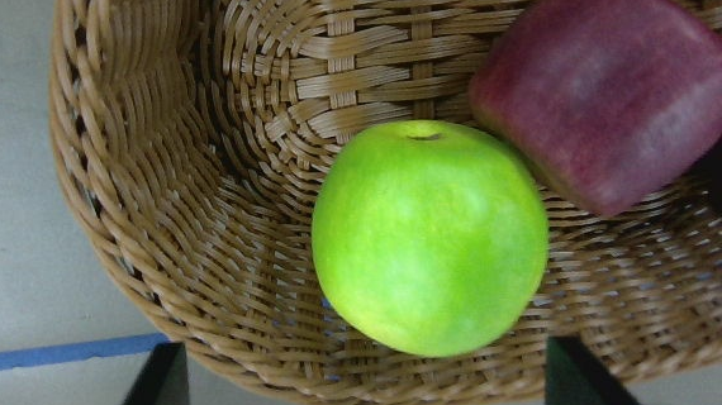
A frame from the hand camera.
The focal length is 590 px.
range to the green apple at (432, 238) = 17.9 cm.
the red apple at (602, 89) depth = 17.7 cm.
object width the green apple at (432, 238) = 7.8 cm.
